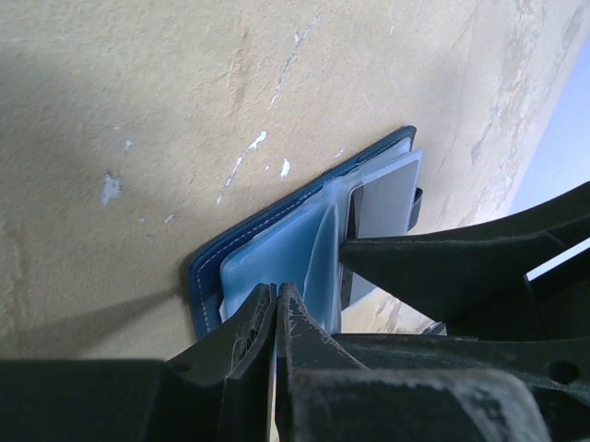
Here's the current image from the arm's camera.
**Please give distance of the spot at (x=52, y=221) from the spot at (x=66, y=298). Answer in cm. Answer in JSON.**
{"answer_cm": 2.4}

**Camera-to-spot at (x=216, y=142) range in cm? Answer in JSON.**
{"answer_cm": 12.5}

**Estimate the camera's range to the spot at (x=102, y=264). Answer in cm. Answer in JSON.**
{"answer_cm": 11.2}

**Find the depth of the spot at (x=218, y=298). Answer in cm. Answer in JSON.**
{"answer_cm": 15.0}

**Give me the depth of the spot at (x=66, y=298). Answer in cm. Answer in JSON.**
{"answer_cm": 10.8}

**For this photo, is the spot at (x=52, y=221) or the spot at (x=166, y=211) closer to the camera? Answer in JSON.**
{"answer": "spot at (x=52, y=221)"}

**What's the range from the camera to the spot at (x=364, y=153) in cm? Answer in JSON.**
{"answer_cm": 19.8}

